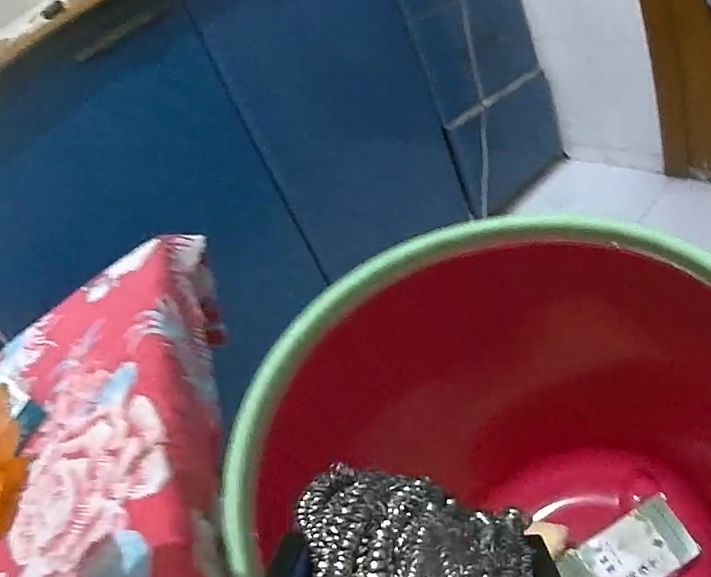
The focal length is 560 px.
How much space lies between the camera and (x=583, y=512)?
37.4cm

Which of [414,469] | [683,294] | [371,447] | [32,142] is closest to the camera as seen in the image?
[683,294]

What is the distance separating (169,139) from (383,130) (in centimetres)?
40.4

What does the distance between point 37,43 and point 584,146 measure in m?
1.243

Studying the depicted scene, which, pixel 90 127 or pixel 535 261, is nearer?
pixel 535 261

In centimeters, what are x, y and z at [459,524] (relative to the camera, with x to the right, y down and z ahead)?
(1.8, 4.2, 9.1)

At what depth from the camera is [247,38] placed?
0.790 metres

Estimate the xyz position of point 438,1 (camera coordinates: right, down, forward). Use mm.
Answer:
(146, -587, 1007)

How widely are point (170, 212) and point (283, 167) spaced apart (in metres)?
0.202

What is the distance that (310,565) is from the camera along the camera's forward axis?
0.094m

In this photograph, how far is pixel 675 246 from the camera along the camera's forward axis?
0.690 feet

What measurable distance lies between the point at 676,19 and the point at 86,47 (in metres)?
1.064

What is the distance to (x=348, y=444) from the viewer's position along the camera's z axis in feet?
0.993

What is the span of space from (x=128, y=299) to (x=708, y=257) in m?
0.351

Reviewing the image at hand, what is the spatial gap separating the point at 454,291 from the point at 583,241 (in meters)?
0.076

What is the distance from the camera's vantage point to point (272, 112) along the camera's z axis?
85.1 centimetres

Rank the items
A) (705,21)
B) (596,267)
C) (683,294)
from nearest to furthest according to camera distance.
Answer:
(683,294), (596,267), (705,21)

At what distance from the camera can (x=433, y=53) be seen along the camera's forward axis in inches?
40.75

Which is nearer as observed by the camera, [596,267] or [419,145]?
[596,267]

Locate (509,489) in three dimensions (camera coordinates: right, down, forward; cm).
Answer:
(11.9, 15.4, 39.7)

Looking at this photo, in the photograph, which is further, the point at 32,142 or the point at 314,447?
the point at 32,142

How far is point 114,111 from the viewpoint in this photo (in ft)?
2.272

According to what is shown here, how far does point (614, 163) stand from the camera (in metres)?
1.301
